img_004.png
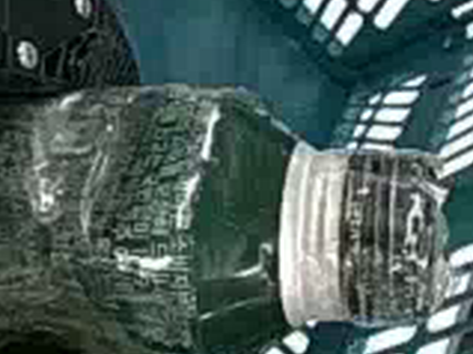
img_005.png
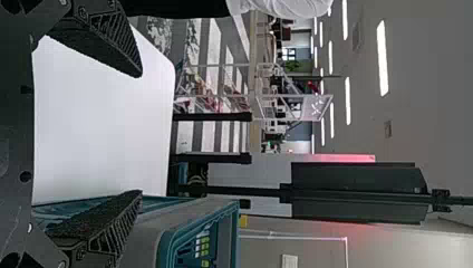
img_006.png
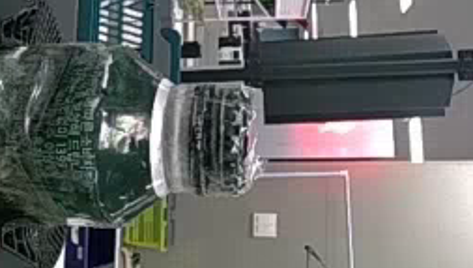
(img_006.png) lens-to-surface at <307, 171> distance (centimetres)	222.6
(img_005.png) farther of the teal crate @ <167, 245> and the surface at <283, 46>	surface at <283, 46>
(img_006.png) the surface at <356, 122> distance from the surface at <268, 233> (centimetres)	76.8
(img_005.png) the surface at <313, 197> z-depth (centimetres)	131.4
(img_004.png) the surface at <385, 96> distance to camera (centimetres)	37.6
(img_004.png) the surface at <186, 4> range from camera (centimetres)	38.2
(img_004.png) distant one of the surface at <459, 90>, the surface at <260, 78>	surface at <260, 78>
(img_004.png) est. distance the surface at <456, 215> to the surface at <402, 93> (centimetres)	12.0
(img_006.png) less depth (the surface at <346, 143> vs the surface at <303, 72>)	surface at <303, 72>
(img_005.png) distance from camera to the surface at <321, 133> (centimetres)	591.2
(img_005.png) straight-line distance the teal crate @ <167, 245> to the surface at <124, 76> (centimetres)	40.7
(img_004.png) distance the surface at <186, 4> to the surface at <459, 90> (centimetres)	16.3
